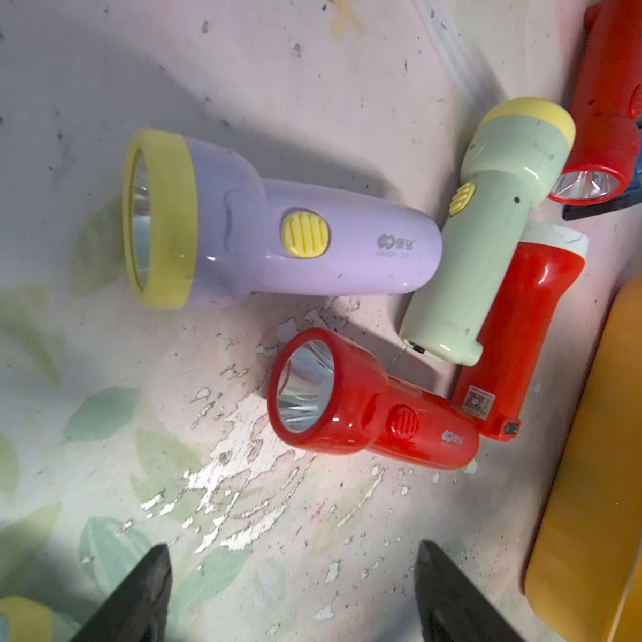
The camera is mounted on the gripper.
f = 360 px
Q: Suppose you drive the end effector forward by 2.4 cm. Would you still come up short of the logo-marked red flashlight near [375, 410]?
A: Yes.
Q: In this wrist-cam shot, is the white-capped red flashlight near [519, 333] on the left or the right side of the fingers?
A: Right.
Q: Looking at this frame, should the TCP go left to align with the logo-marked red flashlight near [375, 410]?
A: No.
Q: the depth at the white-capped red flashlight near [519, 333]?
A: ~20.6 cm.
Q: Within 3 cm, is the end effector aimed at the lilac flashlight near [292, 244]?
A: No.
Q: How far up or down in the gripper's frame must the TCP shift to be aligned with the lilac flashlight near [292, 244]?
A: Up by 6.3 cm.
